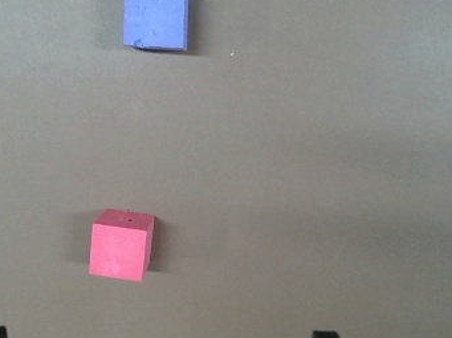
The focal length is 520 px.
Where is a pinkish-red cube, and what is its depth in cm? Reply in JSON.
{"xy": [122, 244], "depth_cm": 55.4}
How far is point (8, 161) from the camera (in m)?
0.604
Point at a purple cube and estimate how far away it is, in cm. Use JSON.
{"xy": [157, 19], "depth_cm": 51.0}
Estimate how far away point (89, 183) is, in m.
0.604
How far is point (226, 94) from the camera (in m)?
0.577
